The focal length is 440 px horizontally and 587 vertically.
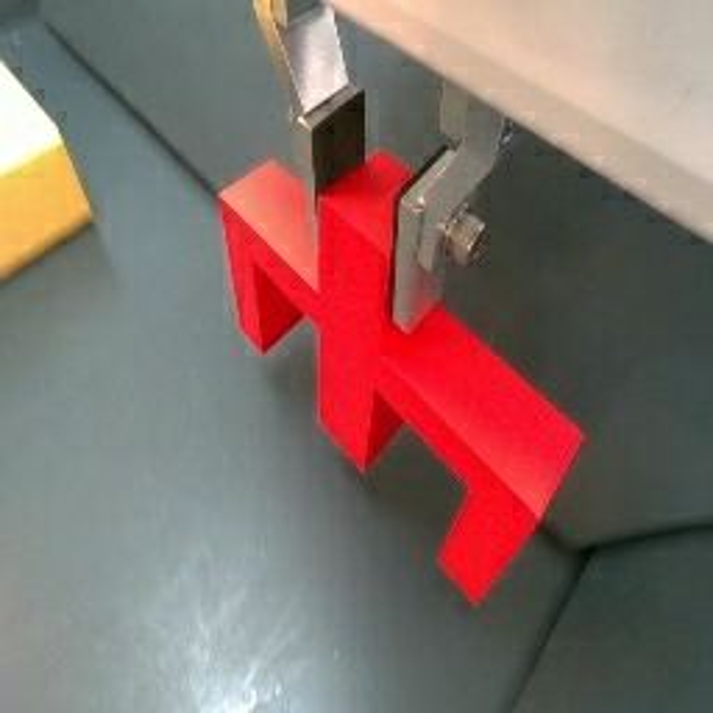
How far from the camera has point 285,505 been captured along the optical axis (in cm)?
22.9

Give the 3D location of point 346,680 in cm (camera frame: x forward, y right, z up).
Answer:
(19.2, -0.1, -10.8)

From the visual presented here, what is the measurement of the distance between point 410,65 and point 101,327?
0.749 ft

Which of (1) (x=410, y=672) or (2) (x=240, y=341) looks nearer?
(1) (x=410, y=672)

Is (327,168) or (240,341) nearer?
(327,168)

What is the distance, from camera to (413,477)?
0.782 feet

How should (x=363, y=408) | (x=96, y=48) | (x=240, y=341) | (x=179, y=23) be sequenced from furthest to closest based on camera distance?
(x=96, y=48) → (x=179, y=23) → (x=240, y=341) → (x=363, y=408)

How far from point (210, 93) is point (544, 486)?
32.0 centimetres

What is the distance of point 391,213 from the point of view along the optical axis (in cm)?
13.9

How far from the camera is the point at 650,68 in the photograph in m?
0.06

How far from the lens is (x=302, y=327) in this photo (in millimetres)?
285

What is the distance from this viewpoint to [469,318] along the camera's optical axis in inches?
9.34

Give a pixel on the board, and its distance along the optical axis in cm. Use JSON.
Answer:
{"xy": [34, 168], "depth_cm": 28.2}

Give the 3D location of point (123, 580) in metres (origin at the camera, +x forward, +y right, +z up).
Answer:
(0.208, -0.109, -0.082)

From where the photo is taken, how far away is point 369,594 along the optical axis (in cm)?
20.9

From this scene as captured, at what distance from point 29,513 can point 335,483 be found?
15.9cm

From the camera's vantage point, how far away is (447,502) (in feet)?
0.76

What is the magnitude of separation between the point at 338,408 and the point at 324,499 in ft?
0.18
